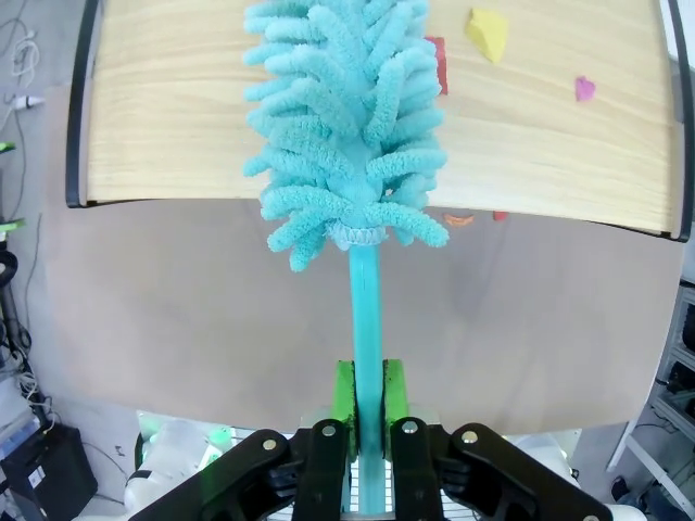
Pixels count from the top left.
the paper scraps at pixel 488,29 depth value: 7.3 inches
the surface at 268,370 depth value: 23.9 inches
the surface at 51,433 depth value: 62.1 inches
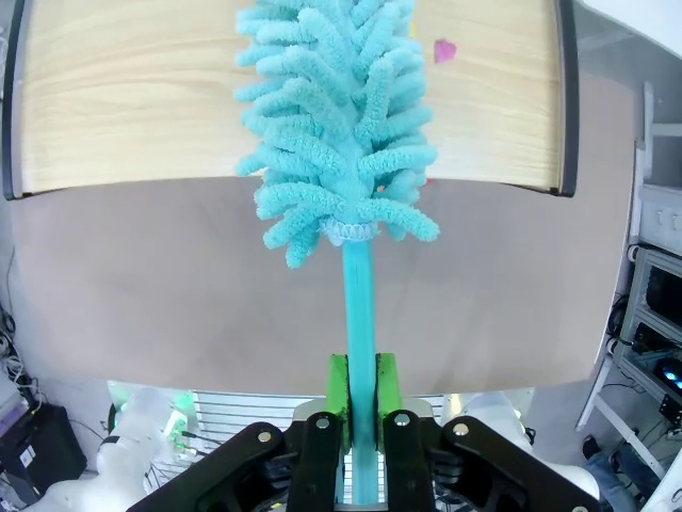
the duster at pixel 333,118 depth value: 4.2 inches
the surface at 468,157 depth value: 8.8 inches
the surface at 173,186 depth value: 22.0 inches
